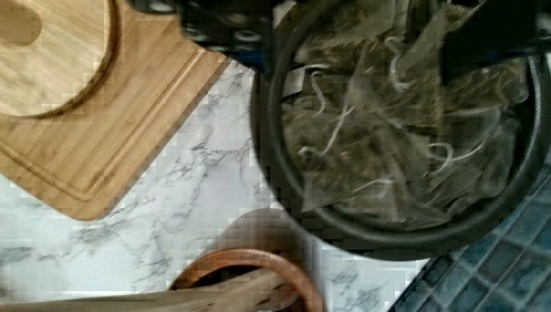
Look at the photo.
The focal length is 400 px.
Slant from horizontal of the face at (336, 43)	12°
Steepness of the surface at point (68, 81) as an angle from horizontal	2°
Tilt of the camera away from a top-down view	4°
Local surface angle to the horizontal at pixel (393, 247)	32°
